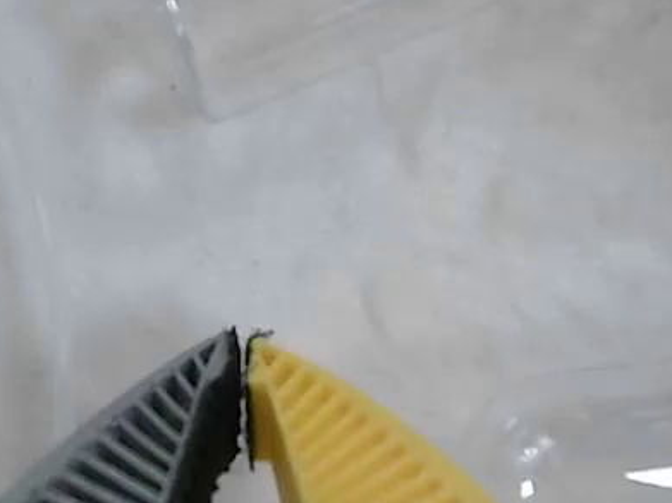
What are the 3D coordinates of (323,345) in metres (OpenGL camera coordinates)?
(-0.002, -0.017, -0.142)

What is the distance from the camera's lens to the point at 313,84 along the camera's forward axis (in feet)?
0.485

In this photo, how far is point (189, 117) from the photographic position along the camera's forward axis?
5.73 inches

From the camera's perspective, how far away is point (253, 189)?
145mm

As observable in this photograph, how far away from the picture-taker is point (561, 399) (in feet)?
0.469

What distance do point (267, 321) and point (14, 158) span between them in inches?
2.24

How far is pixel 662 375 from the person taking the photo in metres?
0.144

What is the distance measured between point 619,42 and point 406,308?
66 mm

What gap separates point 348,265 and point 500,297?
1.12 inches

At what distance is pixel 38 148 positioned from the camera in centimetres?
14.3

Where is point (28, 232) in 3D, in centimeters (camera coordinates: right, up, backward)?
(-5.7, 0.3, -14.1)

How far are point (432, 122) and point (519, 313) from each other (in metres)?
0.039

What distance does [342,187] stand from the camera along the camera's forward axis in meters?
0.145

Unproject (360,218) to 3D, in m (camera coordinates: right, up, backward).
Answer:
(0.004, 0.006, -0.145)

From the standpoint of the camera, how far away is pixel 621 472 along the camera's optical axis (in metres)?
0.142

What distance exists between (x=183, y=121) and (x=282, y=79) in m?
0.021

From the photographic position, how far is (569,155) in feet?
0.486

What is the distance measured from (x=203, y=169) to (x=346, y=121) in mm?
29
